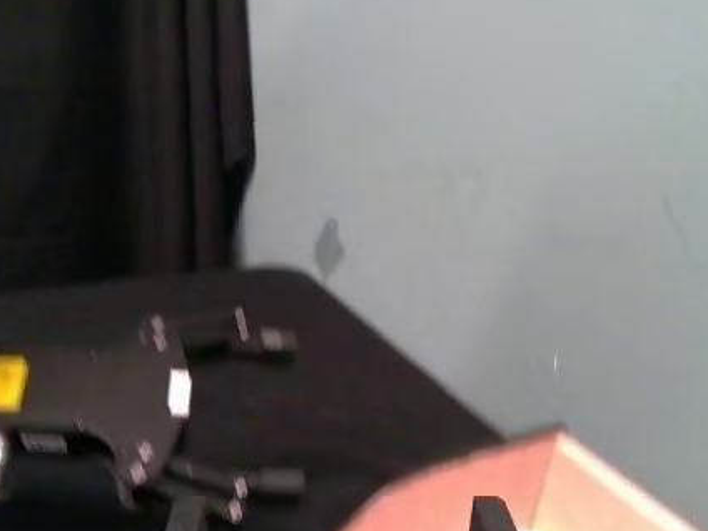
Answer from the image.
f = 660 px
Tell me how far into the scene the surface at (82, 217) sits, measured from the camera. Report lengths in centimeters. About 85.9 centimeters from the camera.
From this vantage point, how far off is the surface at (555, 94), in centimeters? Approximately 45.1 centimeters.
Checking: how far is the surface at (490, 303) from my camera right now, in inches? About 20.8 inches from the camera.
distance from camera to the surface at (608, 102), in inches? It's 16.4 inches away.
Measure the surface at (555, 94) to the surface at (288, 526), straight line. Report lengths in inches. It's about 13.0 inches.
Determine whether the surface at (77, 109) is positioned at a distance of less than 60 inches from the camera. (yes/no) Yes
